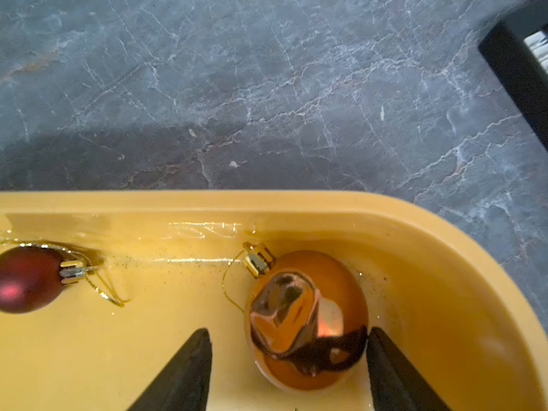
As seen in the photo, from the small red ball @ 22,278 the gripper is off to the right.
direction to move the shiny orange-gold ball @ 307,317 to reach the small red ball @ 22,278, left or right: left
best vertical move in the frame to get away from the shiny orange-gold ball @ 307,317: down
